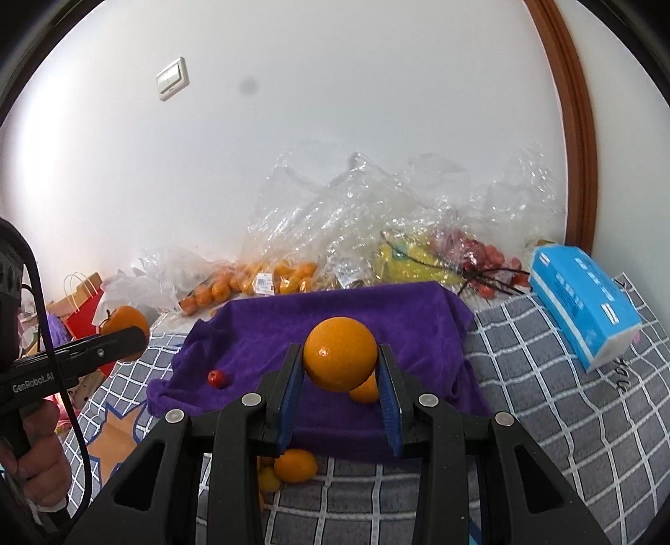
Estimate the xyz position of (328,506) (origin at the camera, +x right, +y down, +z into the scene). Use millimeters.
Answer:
(-9, 176, 149)

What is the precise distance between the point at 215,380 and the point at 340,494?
7.93 inches

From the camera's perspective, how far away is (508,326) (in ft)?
0.831

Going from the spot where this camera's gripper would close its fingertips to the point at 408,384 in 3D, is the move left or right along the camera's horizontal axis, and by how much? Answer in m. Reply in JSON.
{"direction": "right", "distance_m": 0.024}

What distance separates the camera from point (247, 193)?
469 mm

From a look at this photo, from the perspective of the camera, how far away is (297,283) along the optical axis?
427 mm

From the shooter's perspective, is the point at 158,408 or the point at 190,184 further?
the point at 190,184

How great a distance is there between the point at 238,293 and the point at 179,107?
1.447 feet

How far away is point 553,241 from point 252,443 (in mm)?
587

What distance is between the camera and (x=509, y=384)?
19.9cm

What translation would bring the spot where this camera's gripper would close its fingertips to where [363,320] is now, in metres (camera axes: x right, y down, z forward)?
(0.029, 0.009, 0.202)

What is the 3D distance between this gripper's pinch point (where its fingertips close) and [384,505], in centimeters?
13.4

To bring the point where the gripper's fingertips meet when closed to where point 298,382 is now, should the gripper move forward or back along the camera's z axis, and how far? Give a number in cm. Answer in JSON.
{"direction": "back", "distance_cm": 3.3}

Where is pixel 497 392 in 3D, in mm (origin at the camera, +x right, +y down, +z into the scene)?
(147, 100, 194)

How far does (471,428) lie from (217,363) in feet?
1.130

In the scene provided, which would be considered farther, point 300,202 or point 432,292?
point 300,202

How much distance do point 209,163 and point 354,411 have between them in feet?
1.688

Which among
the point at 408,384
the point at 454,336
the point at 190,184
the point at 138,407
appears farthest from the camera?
the point at 190,184

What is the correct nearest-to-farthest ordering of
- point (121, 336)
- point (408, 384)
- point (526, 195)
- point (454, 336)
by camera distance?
point (408, 384), point (121, 336), point (454, 336), point (526, 195)

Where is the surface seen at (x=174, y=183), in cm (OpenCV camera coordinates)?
(-37.9, -23.3, 46.9)

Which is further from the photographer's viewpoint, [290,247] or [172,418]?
[290,247]

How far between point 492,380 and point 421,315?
120 mm

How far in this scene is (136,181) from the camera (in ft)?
1.543

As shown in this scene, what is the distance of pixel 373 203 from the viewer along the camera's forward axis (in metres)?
0.369

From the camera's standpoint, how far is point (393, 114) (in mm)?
363

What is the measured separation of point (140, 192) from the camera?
1.596 feet

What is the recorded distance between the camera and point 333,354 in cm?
10.3
